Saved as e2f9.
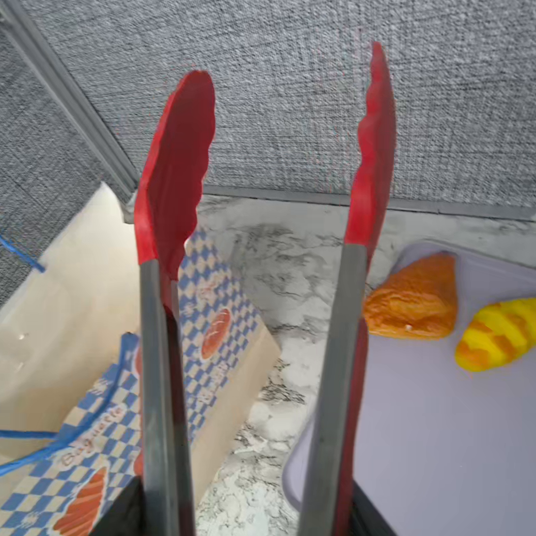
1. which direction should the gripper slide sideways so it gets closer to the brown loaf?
right
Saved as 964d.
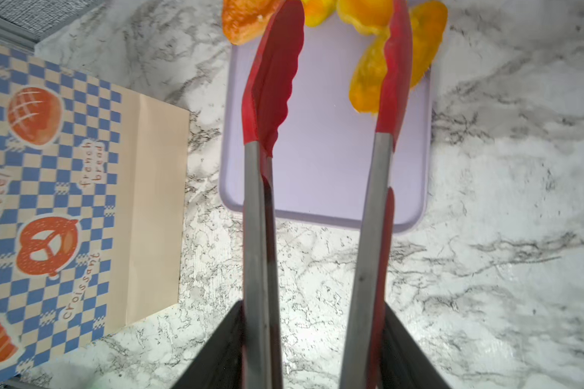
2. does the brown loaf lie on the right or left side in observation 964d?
left
